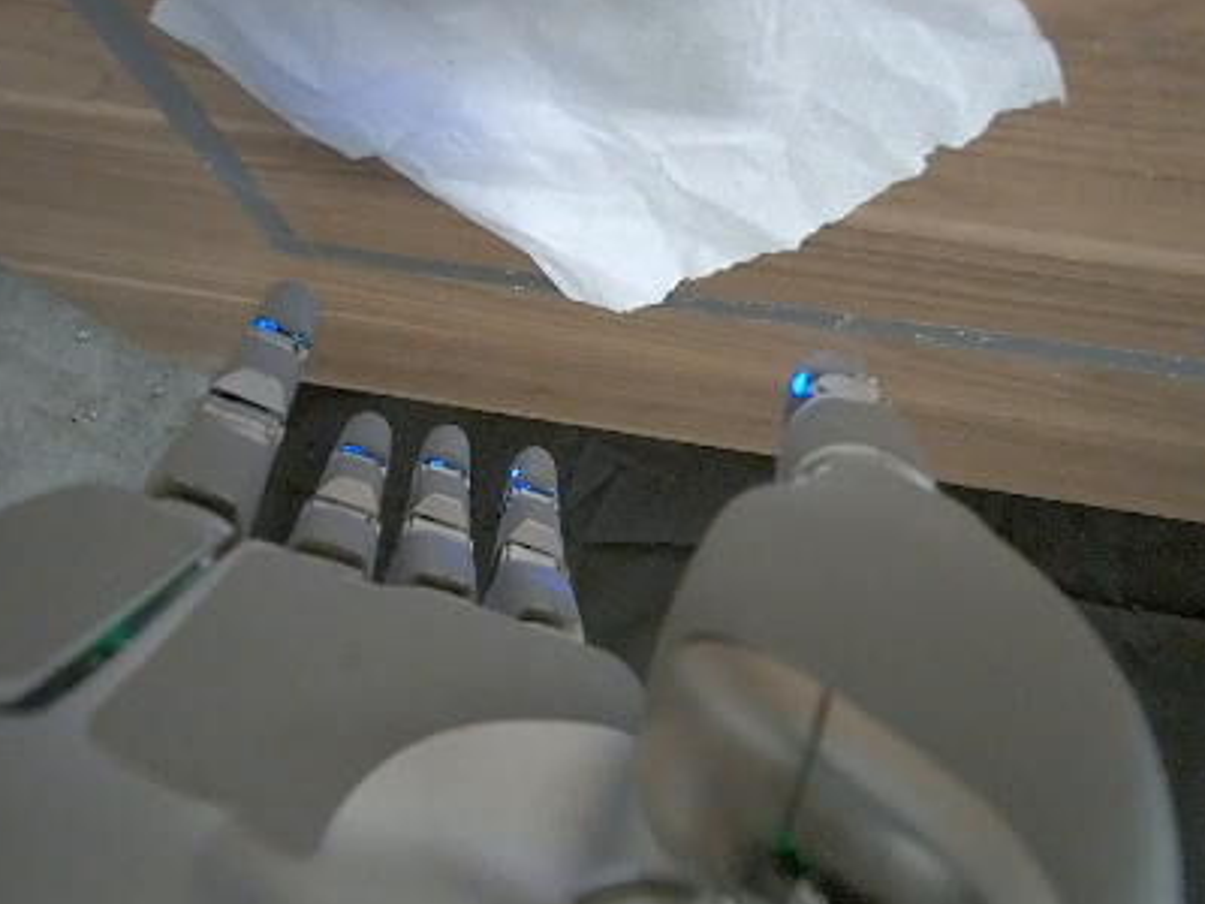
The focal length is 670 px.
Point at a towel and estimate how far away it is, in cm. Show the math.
Location: (625, 49)
Edge pixels: (248, 90), (1064, 90)
Size in the image = 1064 - 248 = 816 px
Actual size ≈ 23.7 cm
Depth = focal length · actual size / size in the image = 670 · 23.7 / 816 = 19.5 cm
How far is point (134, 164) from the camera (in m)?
0.28
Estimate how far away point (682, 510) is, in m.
0.64
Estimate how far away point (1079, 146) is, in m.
0.19
